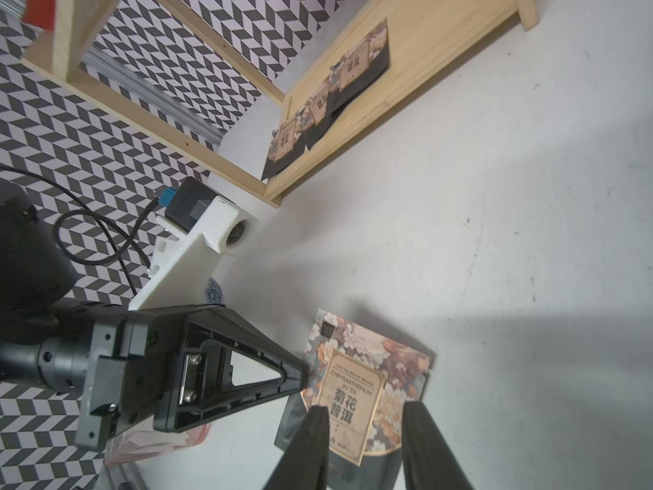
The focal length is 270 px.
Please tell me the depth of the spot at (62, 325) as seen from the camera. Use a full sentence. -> The depth of the spot at (62, 325) is 18.9 centimeters.
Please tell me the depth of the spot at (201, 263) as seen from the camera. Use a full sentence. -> The depth of the spot at (201, 263) is 20.5 centimeters.
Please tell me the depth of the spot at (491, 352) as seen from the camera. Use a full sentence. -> The depth of the spot at (491, 352) is 11.9 centimeters.
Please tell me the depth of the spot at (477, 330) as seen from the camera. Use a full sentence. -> The depth of the spot at (477, 330) is 12.7 centimeters.
